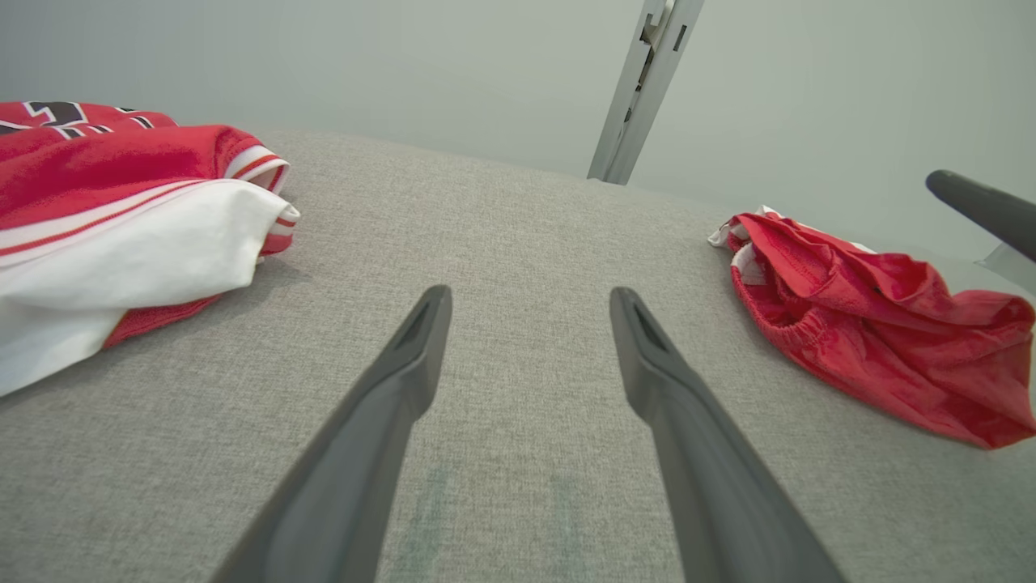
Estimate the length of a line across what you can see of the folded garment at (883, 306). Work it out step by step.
Real span ~ 8.3 cm
Opposite edges: (850, 396), (903, 254)
Span in the image = sqrt((903 - 850)**2 + (396 - 254)**2) = 152 px
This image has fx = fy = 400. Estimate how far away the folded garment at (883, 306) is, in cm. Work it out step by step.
Distance = focal length * real span / span in the image = 400 * 8.3 / 152 = 21.8 cm
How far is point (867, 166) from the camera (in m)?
0.697
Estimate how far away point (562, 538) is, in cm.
14.5
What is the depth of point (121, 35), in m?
0.524
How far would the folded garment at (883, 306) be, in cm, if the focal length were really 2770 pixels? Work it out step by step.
Distance = focal length * real span / span in the image = 2770 * 8.3 / 152 = 151.3 cm
